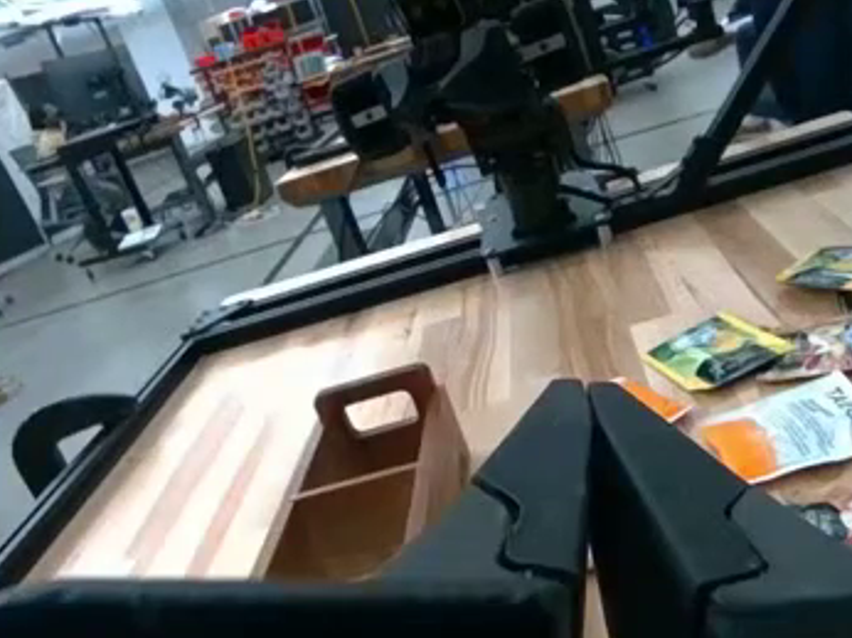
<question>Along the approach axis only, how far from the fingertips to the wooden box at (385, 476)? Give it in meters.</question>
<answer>0.227 meters</answer>
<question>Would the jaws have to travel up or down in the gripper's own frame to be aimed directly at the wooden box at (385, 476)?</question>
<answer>down</answer>
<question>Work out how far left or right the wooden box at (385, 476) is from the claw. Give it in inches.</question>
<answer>left by 3.0 inches</answer>
